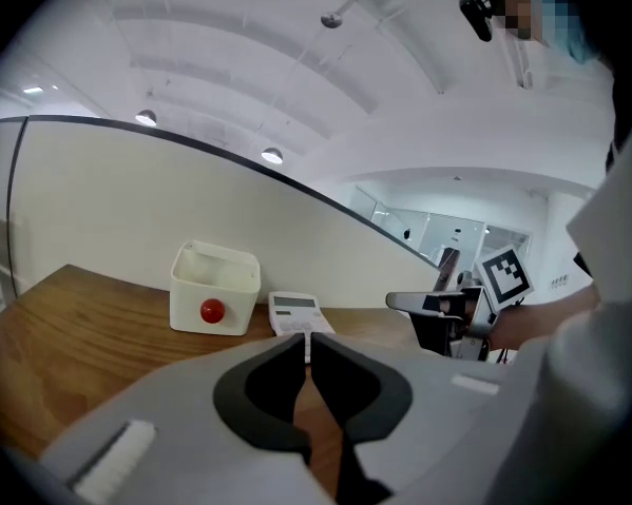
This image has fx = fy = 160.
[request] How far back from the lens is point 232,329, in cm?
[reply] 20.5 cm
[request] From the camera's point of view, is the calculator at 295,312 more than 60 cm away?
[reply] nope
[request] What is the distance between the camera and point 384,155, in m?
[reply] 2.385 m
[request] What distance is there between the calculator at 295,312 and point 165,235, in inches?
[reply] 10.8 in
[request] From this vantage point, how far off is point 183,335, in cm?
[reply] 16.3 cm
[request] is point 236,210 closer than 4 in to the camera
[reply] nope
